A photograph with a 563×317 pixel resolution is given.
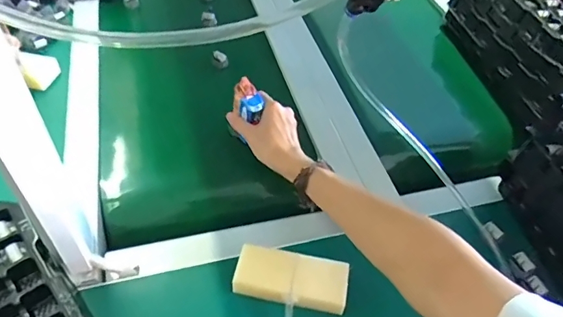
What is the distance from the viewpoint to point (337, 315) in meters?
0.477

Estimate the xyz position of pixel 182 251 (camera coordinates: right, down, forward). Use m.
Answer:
(-0.122, 0.114, 0.547)

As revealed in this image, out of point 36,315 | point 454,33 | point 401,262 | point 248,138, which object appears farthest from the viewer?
point 454,33

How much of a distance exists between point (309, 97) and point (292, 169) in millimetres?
205

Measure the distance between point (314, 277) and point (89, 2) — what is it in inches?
27.64

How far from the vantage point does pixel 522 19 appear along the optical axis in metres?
0.703

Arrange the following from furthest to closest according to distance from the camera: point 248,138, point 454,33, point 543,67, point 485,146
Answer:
point 454,33 → point 485,146 → point 543,67 → point 248,138

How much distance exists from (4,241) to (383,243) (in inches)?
15.81

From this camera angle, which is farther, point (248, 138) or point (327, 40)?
point (327, 40)

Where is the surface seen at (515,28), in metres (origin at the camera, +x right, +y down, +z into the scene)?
(0.375, -0.208, 0.713)

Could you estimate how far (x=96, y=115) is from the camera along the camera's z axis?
0.668 meters

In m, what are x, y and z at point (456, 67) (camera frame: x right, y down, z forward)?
(0.336, -0.174, 0.854)

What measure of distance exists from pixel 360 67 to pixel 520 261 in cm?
65.1

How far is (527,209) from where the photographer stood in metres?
0.551

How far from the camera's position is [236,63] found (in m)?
0.761

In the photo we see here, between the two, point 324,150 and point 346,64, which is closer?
point 324,150

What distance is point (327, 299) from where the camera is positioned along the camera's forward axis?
18.53 inches

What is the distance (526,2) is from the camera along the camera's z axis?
0.723 meters

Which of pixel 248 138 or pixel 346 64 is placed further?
pixel 346 64

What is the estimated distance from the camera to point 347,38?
3.451ft

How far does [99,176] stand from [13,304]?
0.663 ft

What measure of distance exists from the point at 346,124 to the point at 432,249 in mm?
319

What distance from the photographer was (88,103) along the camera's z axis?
675mm
